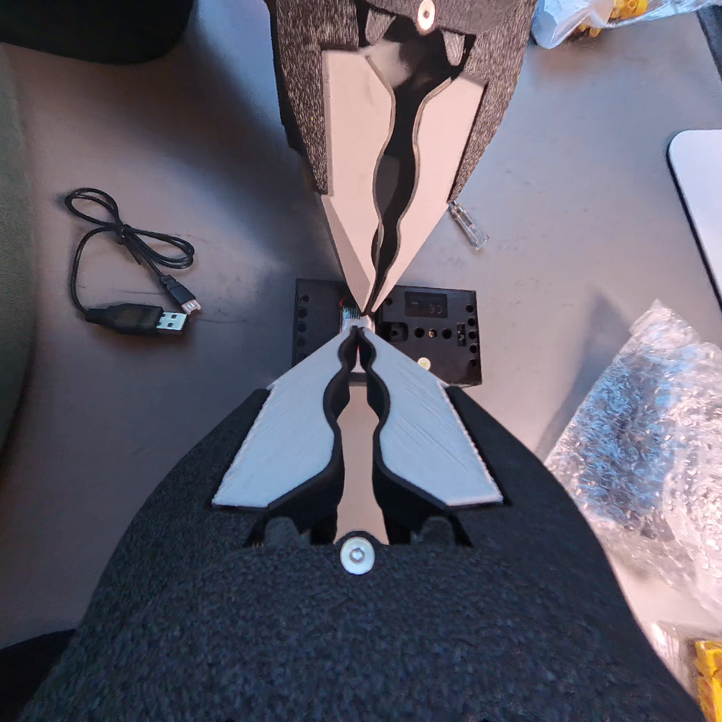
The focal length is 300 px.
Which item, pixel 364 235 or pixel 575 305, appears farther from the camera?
pixel 575 305

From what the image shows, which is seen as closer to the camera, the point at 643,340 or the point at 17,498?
the point at 17,498

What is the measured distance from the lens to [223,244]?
7.34 inches

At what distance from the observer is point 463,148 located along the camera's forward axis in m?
0.126

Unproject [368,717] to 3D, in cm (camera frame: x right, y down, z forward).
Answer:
(0.1, 4.3, 3.7)

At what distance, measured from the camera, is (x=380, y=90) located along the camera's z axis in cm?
10.5

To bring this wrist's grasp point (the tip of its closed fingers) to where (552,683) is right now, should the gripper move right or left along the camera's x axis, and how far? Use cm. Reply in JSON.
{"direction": "right", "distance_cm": 2.5}

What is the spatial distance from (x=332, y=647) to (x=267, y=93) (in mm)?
288

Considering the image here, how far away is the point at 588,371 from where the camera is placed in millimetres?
207

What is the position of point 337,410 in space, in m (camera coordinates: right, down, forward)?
(-0.008, 0.017, 0.103)

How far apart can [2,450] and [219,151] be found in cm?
20.6

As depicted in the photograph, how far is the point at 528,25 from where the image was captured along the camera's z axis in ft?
0.353

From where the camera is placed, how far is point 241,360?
0.576 feet

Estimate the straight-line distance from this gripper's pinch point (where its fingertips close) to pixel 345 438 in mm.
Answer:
64

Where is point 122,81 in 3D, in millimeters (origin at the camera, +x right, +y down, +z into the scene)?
(-154, -181, 196)

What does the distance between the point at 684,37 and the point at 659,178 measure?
0.562 feet

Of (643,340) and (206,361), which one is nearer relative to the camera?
(206,361)

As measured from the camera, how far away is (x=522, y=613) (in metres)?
0.045

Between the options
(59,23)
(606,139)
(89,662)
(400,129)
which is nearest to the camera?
(89,662)

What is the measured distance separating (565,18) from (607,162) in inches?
4.38

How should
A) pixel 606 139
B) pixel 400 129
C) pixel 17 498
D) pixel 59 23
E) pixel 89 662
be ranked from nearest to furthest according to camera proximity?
pixel 89 662 < pixel 400 129 < pixel 17 498 < pixel 59 23 < pixel 606 139

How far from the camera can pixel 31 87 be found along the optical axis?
18.6 cm

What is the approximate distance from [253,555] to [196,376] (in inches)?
5.60

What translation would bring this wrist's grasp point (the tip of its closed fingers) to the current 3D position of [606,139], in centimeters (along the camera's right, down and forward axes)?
(20.1, -16.7, 9.5)

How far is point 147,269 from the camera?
177 millimetres

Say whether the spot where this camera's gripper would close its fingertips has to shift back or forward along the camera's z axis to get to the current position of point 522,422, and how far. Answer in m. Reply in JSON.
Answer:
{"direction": "forward", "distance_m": 0.041}

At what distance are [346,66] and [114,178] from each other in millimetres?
169
